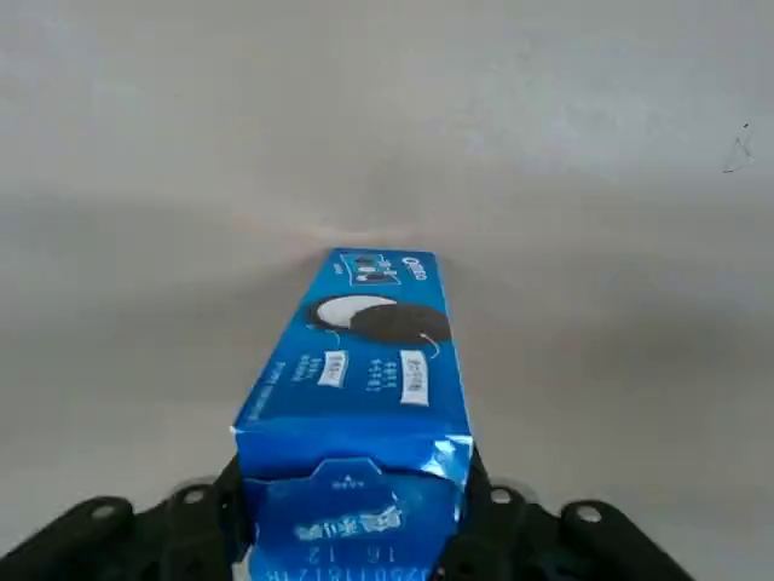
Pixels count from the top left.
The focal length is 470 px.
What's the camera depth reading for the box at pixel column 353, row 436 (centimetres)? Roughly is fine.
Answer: Maybe 11 cm.
